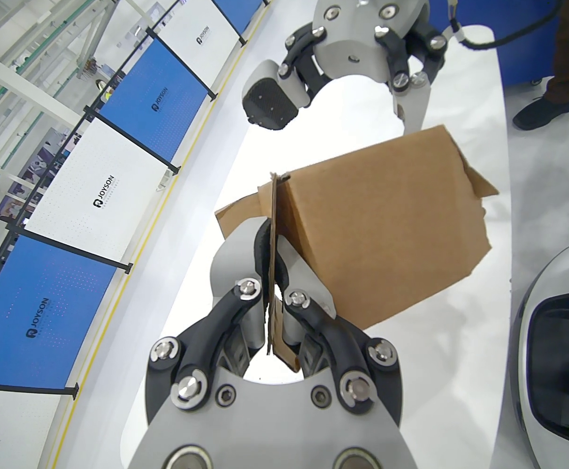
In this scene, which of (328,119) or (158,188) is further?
(158,188)

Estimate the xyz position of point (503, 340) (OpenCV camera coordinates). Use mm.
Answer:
(210, 101, 207)

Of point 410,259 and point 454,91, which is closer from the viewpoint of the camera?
point 410,259

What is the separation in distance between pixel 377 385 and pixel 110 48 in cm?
534.0

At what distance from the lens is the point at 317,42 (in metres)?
0.16

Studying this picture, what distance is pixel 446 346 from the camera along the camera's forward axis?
0.23 meters

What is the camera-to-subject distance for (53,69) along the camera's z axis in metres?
3.11

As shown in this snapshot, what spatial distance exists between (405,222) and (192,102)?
12.305 feet

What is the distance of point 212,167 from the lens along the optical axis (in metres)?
2.31

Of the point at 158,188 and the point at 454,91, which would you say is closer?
the point at 454,91

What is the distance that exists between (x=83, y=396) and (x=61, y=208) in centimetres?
181.4

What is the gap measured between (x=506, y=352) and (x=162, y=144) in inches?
131.75

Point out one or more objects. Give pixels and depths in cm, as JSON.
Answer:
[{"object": "carton", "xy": [383, 230], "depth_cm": 10.7}]

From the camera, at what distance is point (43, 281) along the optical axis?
1.87 metres

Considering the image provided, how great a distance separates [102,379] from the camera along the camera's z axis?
176.8 cm

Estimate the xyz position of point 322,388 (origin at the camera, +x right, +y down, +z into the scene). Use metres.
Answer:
(0.010, 0.041, 0.059)

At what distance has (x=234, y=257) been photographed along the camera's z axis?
3.95 inches

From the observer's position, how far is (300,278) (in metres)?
0.10
